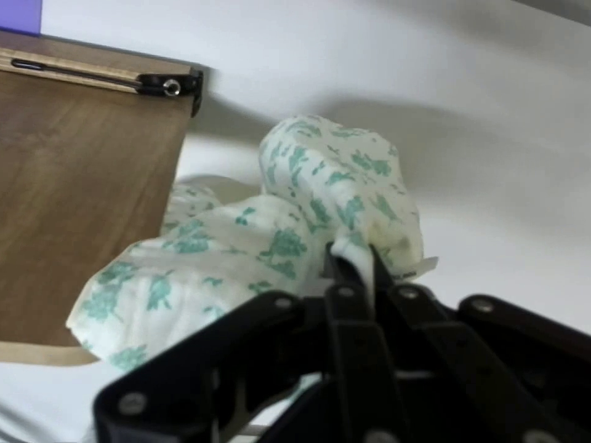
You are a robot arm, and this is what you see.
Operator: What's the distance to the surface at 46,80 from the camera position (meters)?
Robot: 0.301
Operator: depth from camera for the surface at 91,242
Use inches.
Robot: 7.1
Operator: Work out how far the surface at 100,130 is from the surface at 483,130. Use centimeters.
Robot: 32.9
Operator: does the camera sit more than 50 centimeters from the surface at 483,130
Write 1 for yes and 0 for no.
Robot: 0
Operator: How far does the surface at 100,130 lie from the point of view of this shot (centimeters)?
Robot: 26.0
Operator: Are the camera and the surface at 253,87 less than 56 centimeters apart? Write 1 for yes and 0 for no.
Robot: 1
